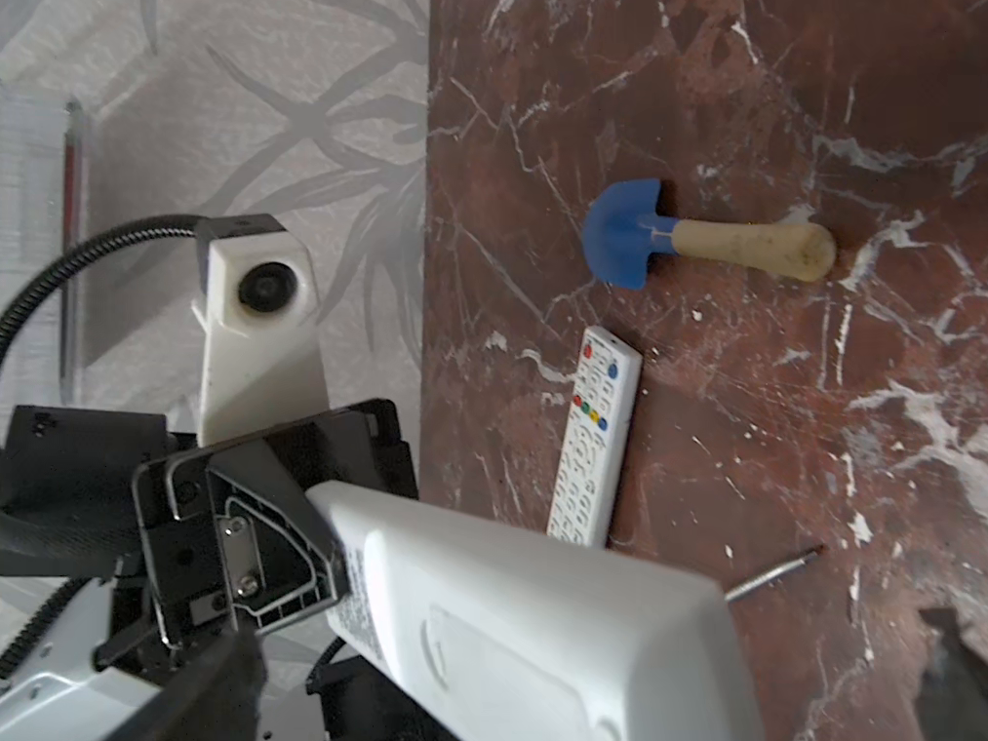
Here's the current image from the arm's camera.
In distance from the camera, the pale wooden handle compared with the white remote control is closer.
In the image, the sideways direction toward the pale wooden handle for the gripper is right.
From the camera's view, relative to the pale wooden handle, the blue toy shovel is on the left.
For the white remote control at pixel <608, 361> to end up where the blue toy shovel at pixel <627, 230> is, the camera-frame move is 1.1 centimetres right, 7.4 centimetres up and 0.7 centimetres back.
